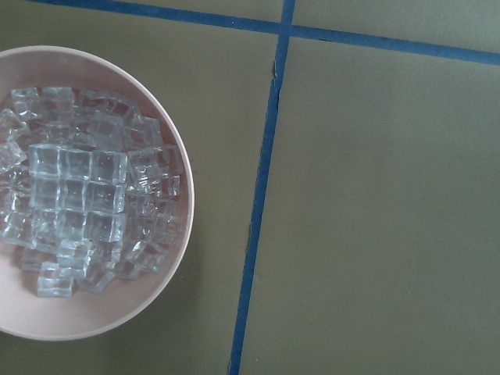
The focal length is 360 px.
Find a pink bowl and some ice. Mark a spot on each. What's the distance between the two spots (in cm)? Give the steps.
Pink bowl: at (28, 316), depth ≈ 27.2 cm
Ice: at (55, 284), depth ≈ 29.3 cm
Offset across the image ≈ 2.0 cm
Depth offset = 29.3 − 27.2 = 2.1 cm
Distance = √(offset across the image² + depth offset²) = √(2.0² + 2.1²) = 2.9 cm
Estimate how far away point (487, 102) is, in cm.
32.5
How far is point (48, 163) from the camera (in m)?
0.28
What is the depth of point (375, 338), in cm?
34.4
